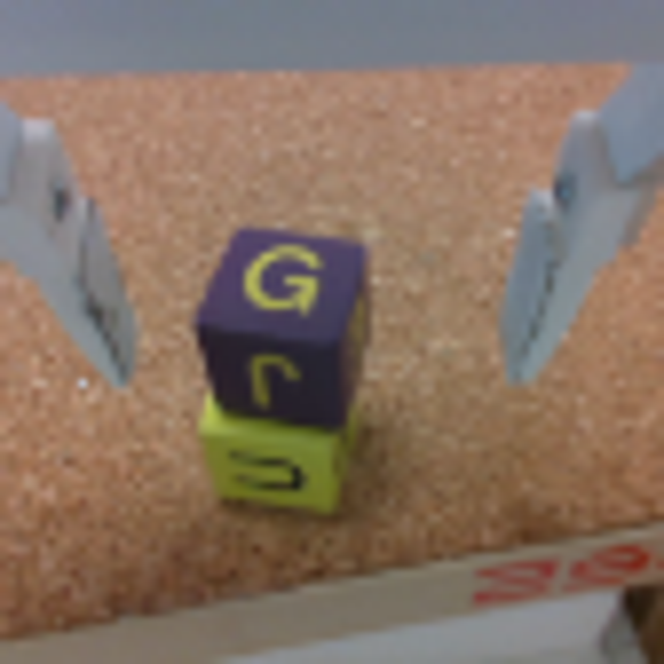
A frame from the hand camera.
From the viewpoint of this shot, is the spot at (588, 628) under 7 inches away? Answer: No.
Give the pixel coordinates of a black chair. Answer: This photo doesn't show any black chair.
How far back from the lens is the cork worktop at (122, 438), in inches? Answer: 10.2 inches.
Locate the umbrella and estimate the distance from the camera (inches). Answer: No umbrella in view, so I can't say.
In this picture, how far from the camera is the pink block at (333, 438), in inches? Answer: I'd need a view that shows the pink block, and this one doesn't.
